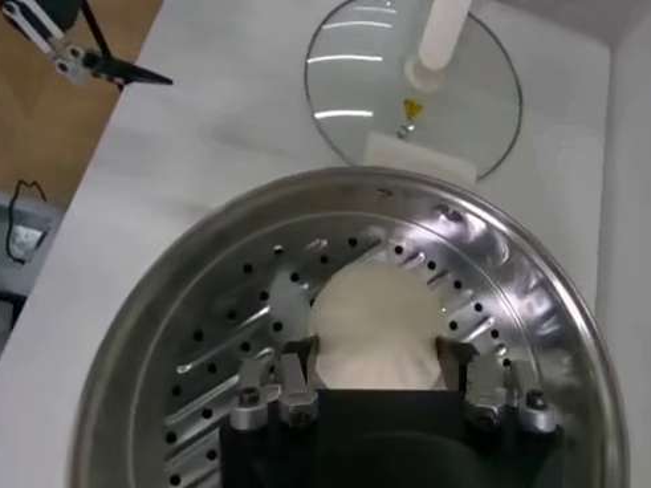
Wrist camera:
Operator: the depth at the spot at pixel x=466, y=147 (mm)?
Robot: Around 541 mm.
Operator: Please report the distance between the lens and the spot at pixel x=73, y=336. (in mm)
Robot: Its depth is about 439 mm.
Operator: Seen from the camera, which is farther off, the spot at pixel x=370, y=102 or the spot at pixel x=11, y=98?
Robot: The spot at pixel x=11, y=98, by depth.
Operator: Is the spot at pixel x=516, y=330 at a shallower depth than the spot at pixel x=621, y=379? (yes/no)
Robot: Yes
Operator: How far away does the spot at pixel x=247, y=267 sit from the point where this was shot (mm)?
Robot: Roughly 309 mm.
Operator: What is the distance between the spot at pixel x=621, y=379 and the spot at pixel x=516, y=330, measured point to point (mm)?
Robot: Around 230 mm, point to point.
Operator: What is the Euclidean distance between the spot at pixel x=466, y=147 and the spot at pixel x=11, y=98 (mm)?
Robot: Best guess: 1351 mm.
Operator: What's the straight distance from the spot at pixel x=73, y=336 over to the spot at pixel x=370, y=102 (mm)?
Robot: About 415 mm.
